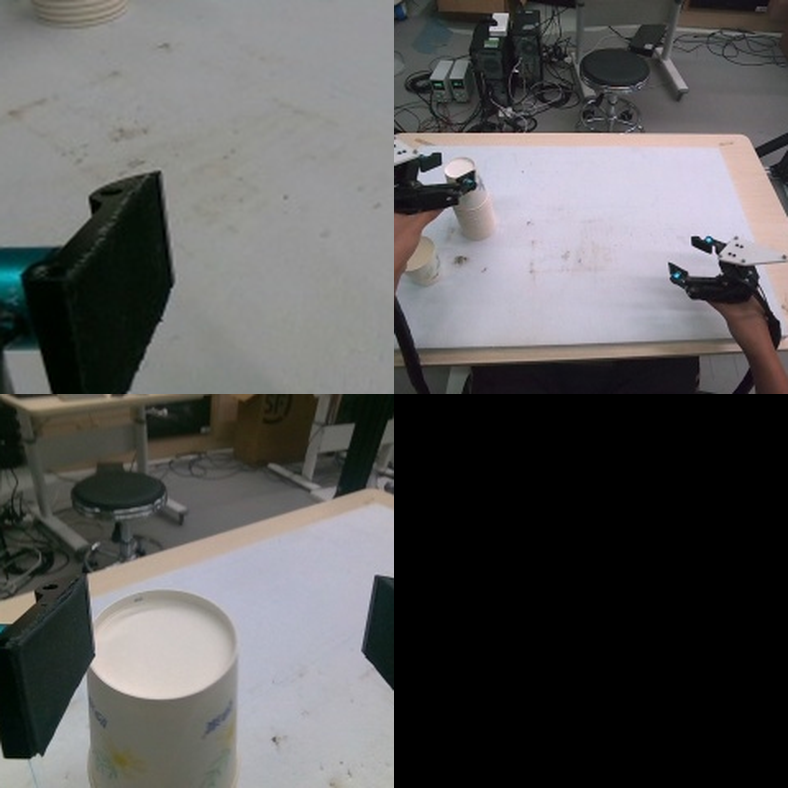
Along the viewing direction, how far away is point (241, 140) (millimeters)? Tell me briefly.
294 mm.

i need the depth for point (39, 390)
Answer in millimeters. Answer in a sentence.
I'd estimate 189 mm.

From this vantage point, how far off is point (217, 25) (millimeters)? Tell me briefly.
Around 422 mm.

How far off is point (56, 344) from whoever took this picture (millimeters)? Tell me briefly.
About 77 mm.

What is the distance between the camera and point (78, 85) (millimeters)? Answer in a sentence.
It's about 362 mm away.

So how far away from us is point (87, 311) in this picture (millimeters)? Answer in a sentence.
The camera is 80 mm from point (87, 311).

I want to know how far point (241, 140) is from point (56, 344). Answer in millimeters. Tell me briefly.
~228 mm

Depth of point (87, 303) from the viewer (millimeters)? Answer in a sentence.
It's about 80 mm away.

